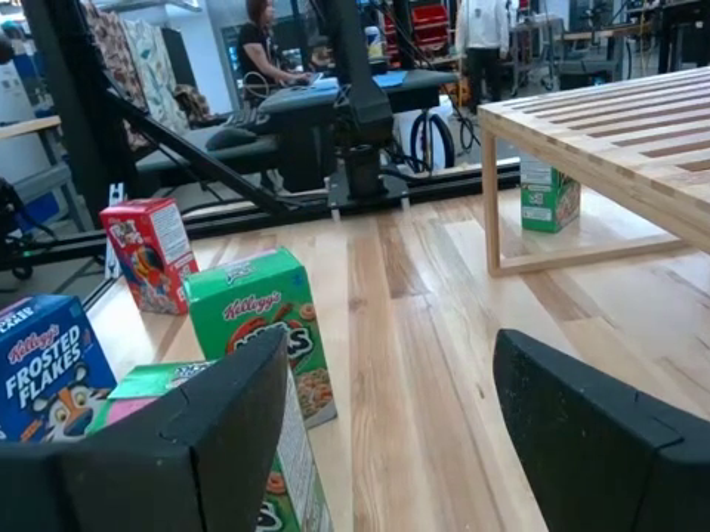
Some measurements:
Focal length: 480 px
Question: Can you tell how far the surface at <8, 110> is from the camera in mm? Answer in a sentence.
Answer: That's 3208 mm.

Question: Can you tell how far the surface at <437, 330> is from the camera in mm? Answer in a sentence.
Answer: That's 430 mm.

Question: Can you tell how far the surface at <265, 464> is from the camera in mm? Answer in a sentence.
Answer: That's 87 mm.

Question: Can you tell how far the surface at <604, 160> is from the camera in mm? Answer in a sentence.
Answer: That's 231 mm.

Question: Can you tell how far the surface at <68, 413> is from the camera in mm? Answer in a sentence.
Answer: That's 304 mm.

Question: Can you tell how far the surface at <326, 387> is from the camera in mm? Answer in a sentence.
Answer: That's 335 mm.

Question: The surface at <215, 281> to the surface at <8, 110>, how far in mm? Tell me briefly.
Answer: 3859 mm or so.

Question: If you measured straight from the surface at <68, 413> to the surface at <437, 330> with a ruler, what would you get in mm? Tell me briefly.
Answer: Roughly 291 mm in a straight line.

